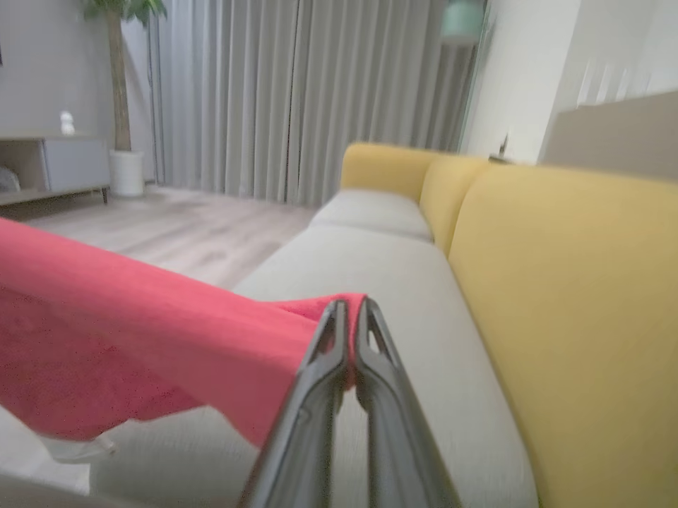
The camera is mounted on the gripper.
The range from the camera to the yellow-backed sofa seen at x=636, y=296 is 37 centimetres.
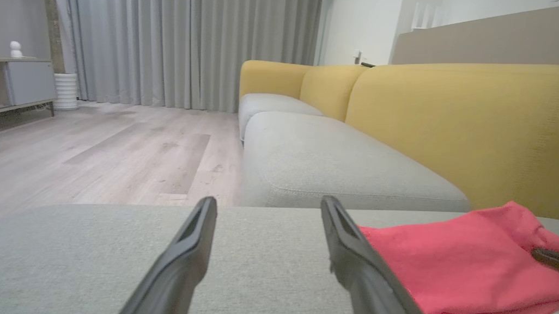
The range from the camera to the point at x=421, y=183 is 67 centimetres.
